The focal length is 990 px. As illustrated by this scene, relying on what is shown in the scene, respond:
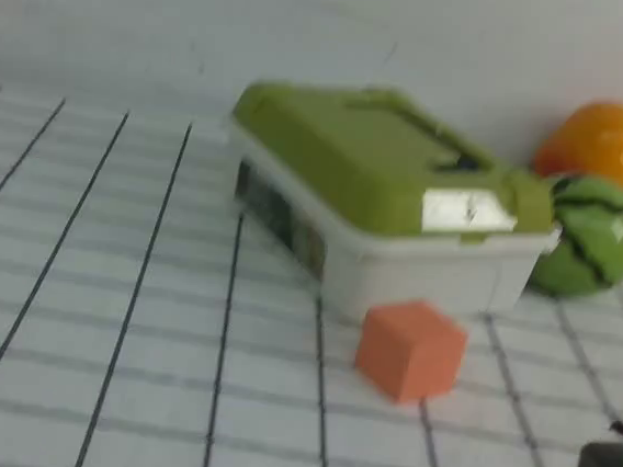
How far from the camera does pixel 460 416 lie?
0.47m

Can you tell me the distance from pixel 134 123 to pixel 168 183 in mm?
119

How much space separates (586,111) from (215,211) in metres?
0.31

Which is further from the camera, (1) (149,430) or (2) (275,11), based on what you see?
(2) (275,11)

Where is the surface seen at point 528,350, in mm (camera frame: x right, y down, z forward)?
(118, 64, 548)

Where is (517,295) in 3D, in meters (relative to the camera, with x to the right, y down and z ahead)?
(0.115, 0.035, 0.564)

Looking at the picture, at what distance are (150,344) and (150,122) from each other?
13.15 inches

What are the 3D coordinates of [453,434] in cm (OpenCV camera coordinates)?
(6.5, 9.2, 45.5)

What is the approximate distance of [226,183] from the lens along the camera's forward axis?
2.210 ft

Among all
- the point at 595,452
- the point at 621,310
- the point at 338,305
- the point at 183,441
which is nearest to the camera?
the point at 595,452

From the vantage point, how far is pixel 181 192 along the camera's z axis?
64.9 cm

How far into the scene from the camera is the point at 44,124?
716 millimetres

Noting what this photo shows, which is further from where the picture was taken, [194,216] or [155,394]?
[194,216]

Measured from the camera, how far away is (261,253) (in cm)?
58.7

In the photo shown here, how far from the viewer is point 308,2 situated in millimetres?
736

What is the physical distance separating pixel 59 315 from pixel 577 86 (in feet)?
1.51

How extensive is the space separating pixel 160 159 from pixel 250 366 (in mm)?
268

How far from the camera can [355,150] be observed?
0.52 meters

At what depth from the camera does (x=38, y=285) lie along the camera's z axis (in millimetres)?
497

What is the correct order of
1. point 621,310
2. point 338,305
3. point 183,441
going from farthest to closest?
point 621,310
point 338,305
point 183,441

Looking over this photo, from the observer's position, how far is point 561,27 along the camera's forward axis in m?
0.75

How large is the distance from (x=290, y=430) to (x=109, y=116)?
1.326 feet

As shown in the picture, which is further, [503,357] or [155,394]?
[503,357]
